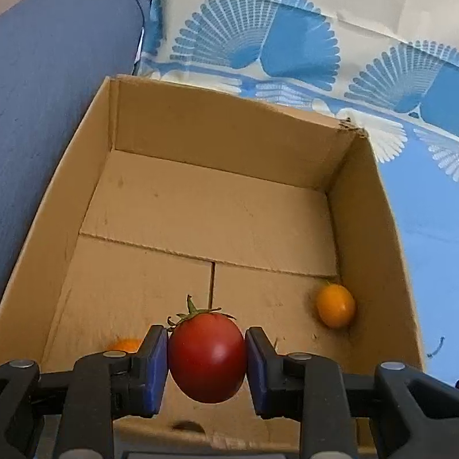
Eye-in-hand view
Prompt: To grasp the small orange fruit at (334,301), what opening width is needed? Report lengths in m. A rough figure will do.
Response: 0.04 m or so.

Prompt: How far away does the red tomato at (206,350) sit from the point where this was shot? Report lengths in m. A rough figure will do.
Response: 0.13 m from the camera.

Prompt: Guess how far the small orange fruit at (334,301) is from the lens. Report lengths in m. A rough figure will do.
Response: The small orange fruit at (334,301) sits about 0.37 m away.

